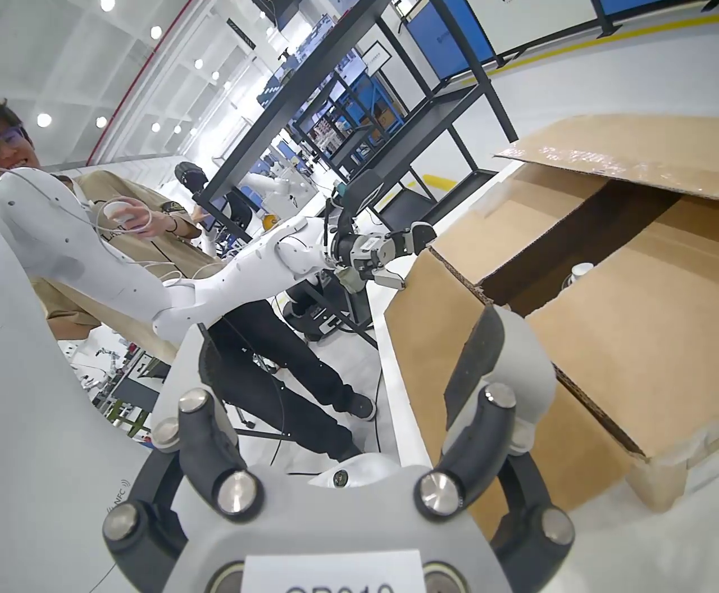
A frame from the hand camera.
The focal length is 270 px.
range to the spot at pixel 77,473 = 25 cm
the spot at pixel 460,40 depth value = 57 cm
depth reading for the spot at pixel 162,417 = 8 cm
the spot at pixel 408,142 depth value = 77 cm
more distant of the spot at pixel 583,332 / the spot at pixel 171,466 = the spot at pixel 583,332
